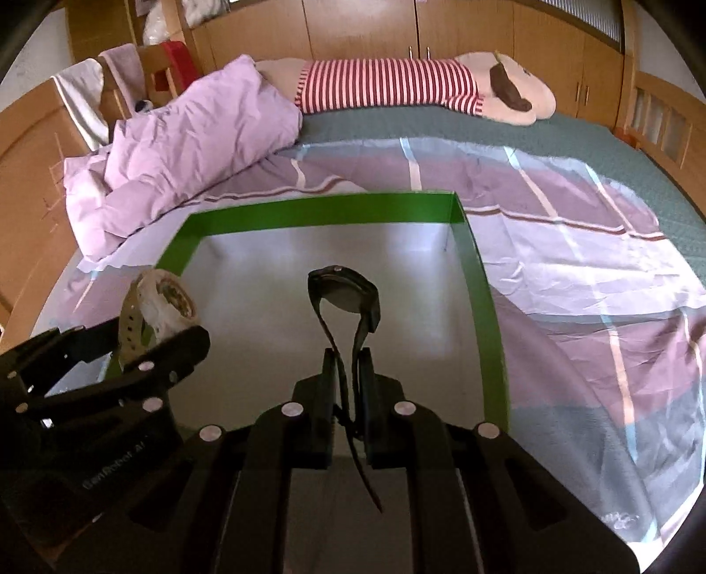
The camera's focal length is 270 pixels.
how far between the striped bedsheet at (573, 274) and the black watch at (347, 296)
274 millimeters

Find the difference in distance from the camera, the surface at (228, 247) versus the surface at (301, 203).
45 millimeters

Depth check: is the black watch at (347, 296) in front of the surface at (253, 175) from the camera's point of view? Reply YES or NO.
YES

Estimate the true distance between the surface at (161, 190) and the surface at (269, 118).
239 millimeters

